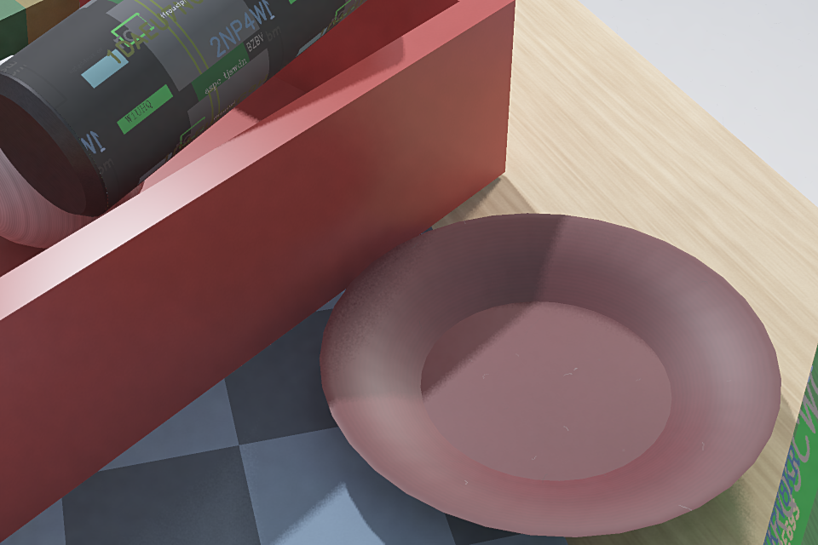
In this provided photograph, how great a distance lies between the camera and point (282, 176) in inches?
16.70

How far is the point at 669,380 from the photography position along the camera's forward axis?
0.44 m

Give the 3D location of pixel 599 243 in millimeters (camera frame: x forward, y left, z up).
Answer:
(477, -66, 10)

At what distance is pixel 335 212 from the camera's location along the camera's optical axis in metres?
0.46

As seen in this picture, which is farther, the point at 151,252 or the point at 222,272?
the point at 222,272

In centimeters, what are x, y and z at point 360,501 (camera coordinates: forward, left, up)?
(40.9, 1.4, -6.8)

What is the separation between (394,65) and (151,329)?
0.12m

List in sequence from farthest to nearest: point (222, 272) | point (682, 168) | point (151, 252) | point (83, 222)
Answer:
point (682, 168), point (83, 222), point (222, 272), point (151, 252)

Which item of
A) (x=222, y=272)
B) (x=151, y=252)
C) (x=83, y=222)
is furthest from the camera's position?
(x=83, y=222)

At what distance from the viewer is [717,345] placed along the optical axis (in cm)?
44.2

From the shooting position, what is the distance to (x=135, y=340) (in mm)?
404

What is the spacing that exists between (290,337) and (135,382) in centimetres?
6.6

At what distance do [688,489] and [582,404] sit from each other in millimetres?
52

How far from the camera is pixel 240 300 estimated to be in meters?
0.44

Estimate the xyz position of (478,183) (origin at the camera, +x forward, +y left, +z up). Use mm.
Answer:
(520, -26, 33)

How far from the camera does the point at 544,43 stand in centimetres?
60.6

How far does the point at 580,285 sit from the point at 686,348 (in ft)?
0.14

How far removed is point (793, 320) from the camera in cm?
47.1

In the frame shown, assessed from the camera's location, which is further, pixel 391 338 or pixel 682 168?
pixel 682 168

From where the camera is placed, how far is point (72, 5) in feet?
1.80

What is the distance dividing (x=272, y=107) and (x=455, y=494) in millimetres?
223

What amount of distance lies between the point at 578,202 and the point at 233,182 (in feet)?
0.53

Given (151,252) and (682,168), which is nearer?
(151,252)
